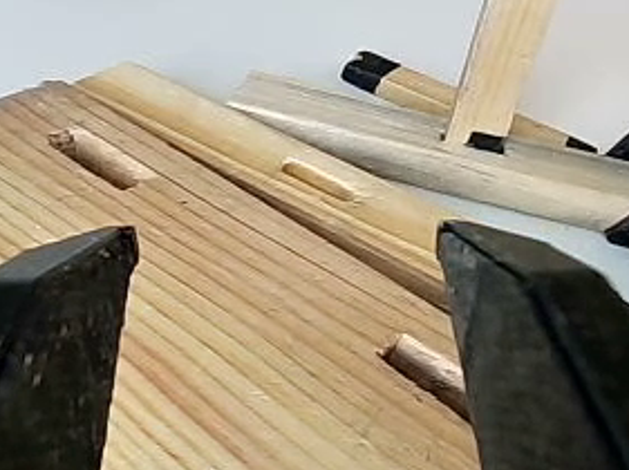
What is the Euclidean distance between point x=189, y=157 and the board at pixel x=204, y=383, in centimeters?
approx 9.5 cm

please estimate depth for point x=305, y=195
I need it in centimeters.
Approximately 24.6 cm.

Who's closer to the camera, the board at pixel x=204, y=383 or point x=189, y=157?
That's the board at pixel x=204, y=383.

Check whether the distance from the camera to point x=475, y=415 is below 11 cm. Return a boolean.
True

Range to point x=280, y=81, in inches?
Close to 12.3 in.

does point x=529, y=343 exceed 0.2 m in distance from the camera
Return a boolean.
False

